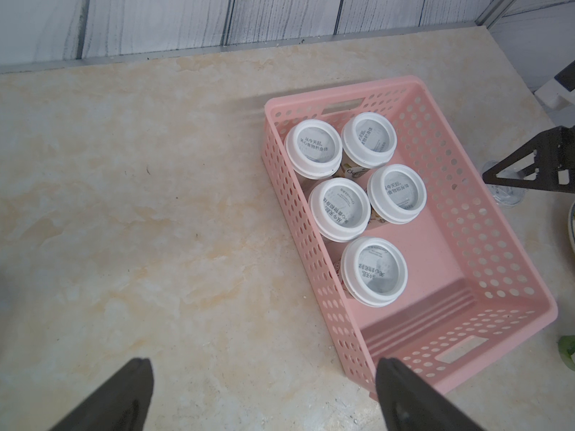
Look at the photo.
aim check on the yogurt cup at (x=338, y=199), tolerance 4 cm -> no
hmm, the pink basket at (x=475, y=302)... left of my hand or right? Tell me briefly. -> For the pink basket at (x=475, y=302), it's right.
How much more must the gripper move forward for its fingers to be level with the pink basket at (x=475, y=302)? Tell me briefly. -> Around 19.8 cm to go.
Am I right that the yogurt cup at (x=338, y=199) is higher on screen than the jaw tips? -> Yes.
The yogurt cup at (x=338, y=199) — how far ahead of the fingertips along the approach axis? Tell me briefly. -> Looks like 19.9 cm.
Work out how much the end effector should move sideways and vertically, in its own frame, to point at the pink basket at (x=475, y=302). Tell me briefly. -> Move the gripper 31.4 cm right and 16.0 cm down.
